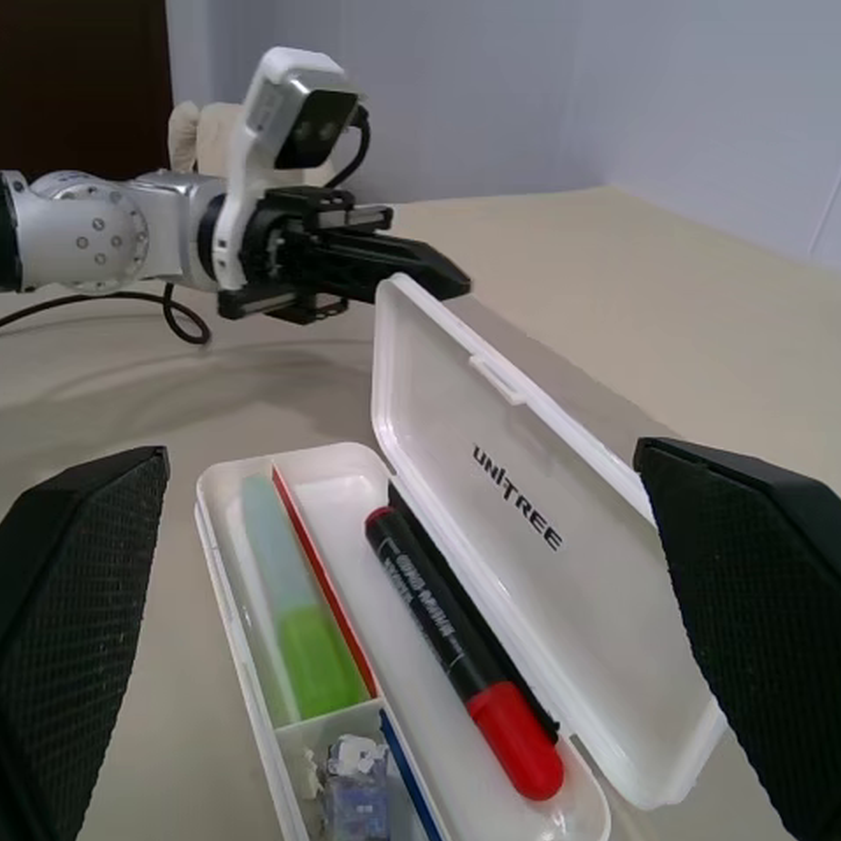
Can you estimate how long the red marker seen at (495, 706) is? 5 in, roughly.
